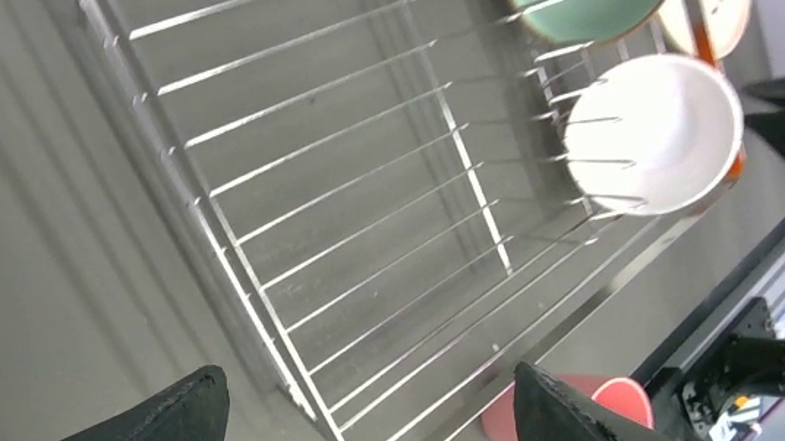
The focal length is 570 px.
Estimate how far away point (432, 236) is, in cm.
42.5
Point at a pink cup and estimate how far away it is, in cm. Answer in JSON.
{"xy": [623, 396], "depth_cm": 39.9}
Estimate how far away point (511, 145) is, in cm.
46.4
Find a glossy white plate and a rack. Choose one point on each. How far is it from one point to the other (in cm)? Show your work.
Glossy white plate: pixel (655, 132), depth ≈ 42.6 cm
Rack: pixel (349, 115), depth ≈ 38.6 cm
Gap in the image plane ≈ 22.9 cm
Depth gap = 42.6 − 38.6 = 4.0 cm
Total distance = √(gap in the image plane² + depth gap²) = √(22.9² + 4.0²) = 23.2 cm
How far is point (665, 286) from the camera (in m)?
0.583
